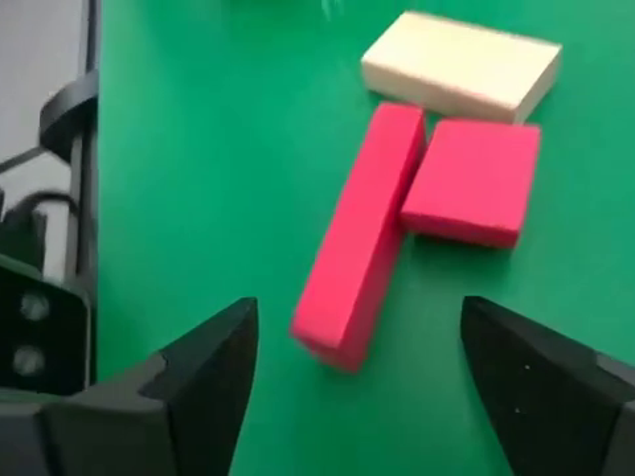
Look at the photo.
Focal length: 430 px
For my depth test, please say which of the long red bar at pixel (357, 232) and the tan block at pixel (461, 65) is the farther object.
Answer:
the tan block
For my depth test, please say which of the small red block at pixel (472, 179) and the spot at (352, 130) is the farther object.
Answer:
the spot at (352, 130)
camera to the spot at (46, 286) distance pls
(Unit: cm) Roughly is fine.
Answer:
approximately 14 cm
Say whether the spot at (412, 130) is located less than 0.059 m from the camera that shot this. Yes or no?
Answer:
no
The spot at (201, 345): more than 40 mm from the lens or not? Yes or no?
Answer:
yes
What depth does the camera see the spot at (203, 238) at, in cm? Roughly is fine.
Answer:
approximately 16 cm
